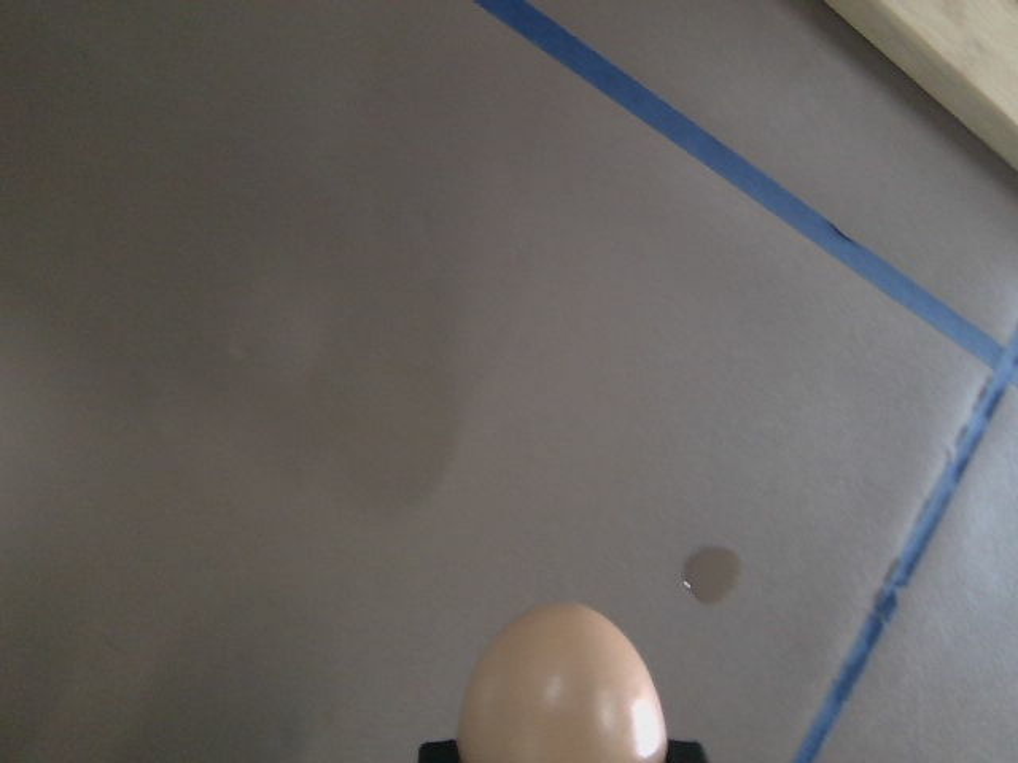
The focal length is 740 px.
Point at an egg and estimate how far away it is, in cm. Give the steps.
Location: (560, 690)
Opposite edges: (468, 683), (652, 683)
Size in pixels = 652 - 468 = 184 px
True size ≈ 4.2 cm
Distance from the camera = focal length * true size / size in pixels = 740 * 4.2 / 184 = 16.9 cm
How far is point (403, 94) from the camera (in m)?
0.233
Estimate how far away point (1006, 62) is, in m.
0.278
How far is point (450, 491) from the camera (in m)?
0.248
